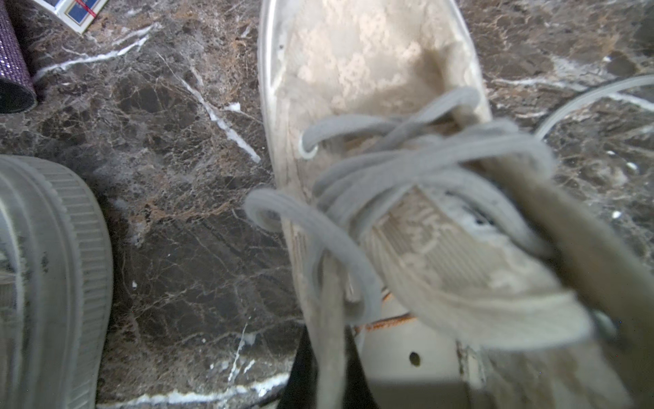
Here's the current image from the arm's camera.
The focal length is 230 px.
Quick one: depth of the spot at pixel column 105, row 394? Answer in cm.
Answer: 13.8 centimeters
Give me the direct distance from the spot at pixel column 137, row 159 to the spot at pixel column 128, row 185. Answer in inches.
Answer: 0.7 inches
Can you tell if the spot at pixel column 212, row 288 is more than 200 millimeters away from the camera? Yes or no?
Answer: no
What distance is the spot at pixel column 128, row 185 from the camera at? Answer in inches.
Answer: 6.2 inches
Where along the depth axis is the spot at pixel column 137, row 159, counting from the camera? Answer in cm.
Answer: 16.1 centimeters
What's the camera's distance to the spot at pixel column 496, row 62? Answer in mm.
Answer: 149 millimeters
